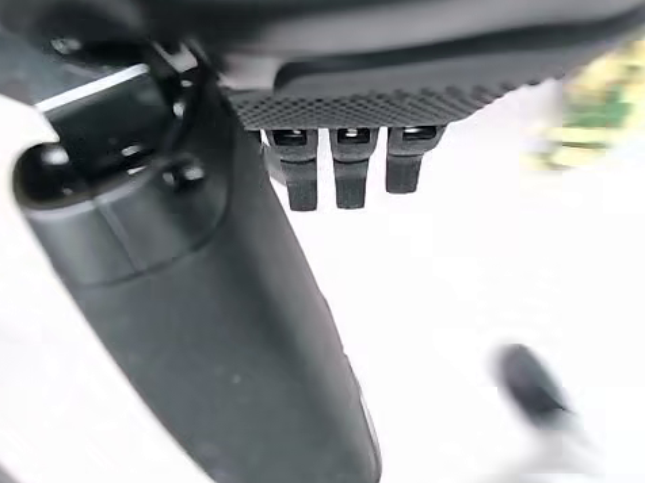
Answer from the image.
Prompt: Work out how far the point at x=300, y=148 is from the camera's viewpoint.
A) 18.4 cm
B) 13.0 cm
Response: B)

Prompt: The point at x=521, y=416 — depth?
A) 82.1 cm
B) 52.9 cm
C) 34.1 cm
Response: B)

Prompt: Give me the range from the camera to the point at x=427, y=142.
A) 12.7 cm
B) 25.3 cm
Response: A)

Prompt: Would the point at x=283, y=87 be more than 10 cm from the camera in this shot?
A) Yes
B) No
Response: B)

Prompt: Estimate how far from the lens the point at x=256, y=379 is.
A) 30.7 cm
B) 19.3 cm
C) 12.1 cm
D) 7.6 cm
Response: D)

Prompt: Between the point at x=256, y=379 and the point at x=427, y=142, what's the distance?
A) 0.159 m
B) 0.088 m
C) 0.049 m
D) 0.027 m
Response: B)

